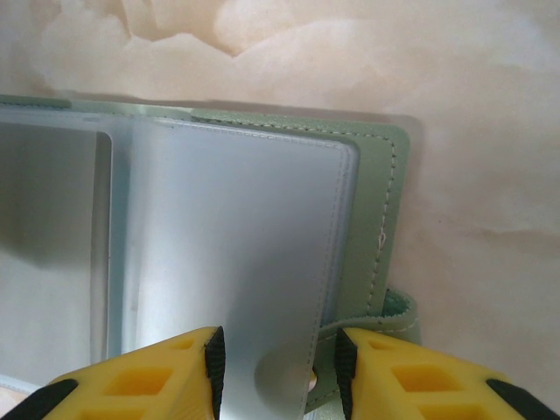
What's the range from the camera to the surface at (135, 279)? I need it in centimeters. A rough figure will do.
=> approximately 10 cm
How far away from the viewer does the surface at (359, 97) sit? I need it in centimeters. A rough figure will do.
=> approximately 9 cm
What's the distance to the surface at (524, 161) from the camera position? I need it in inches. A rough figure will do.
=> approximately 3 in
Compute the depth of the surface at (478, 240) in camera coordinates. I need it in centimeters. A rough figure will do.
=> approximately 9 cm
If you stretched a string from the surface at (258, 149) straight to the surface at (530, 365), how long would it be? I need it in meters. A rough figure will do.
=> approximately 0.09 m
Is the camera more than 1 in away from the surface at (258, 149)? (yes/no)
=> yes
